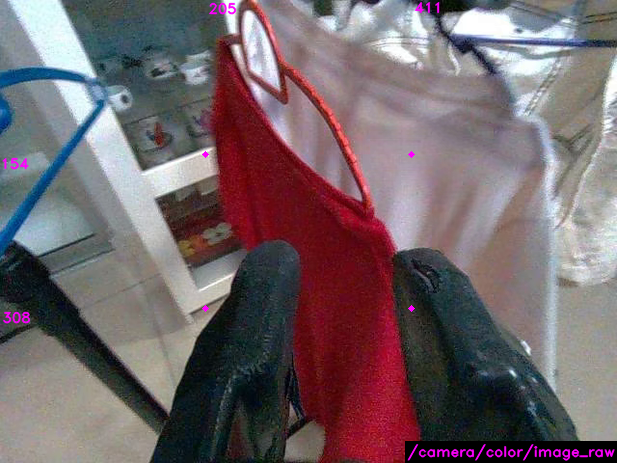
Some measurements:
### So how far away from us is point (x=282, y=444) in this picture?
~3.1 inches

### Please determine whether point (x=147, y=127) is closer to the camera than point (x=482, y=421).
no

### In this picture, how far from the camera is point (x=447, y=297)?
~2.8 inches

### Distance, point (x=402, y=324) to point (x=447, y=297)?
~0.7 inches

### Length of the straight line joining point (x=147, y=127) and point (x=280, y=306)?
~33.1 inches

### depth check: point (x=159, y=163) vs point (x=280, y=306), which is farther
point (x=159, y=163)

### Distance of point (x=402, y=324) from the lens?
~3.3 inches

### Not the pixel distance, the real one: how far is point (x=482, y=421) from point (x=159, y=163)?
~32.6 inches

